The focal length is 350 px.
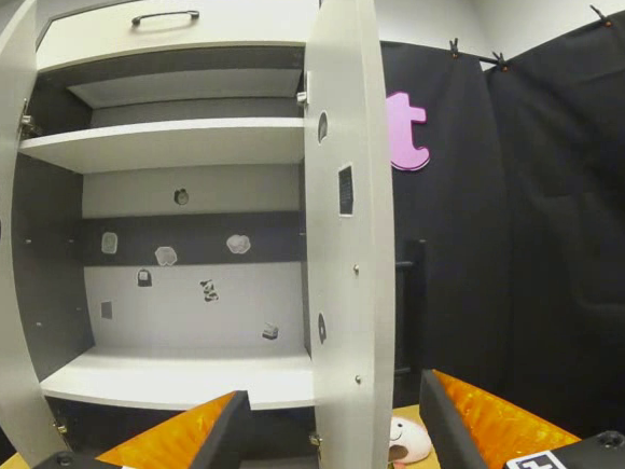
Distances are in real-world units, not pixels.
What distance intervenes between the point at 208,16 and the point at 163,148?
11.5 centimetres

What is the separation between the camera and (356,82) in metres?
0.099

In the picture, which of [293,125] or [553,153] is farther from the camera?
[553,153]

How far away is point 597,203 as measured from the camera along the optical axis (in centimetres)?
32.8

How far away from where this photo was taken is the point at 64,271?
0.242 metres

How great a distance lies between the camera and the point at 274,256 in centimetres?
32.3

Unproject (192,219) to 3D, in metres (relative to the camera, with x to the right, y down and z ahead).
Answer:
(-0.113, -0.016, 0.310)

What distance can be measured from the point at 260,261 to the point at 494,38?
92.0cm

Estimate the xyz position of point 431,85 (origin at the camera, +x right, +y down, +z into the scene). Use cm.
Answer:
(17.5, -25.4, 45.1)

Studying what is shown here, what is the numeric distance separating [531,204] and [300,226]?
0.342 metres

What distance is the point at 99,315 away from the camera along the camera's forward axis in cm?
28.3

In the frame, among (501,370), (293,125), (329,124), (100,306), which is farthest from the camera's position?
(501,370)

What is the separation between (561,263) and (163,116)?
520 mm

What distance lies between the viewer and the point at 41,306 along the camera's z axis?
198mm

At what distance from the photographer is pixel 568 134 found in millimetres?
361

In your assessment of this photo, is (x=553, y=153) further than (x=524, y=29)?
No

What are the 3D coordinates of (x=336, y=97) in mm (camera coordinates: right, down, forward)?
(9, -60, 123)

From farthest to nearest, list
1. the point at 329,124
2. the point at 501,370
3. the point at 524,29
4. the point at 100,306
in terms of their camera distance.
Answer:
the point at 524,29
the point at 501,370
the point at 100,306
the point at 329,124

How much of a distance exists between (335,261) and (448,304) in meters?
0.359

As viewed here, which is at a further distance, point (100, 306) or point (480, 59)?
point (480, 59)

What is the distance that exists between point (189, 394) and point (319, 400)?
9.2cm

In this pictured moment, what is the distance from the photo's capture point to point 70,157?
216 mm

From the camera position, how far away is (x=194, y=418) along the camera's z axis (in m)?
0.105
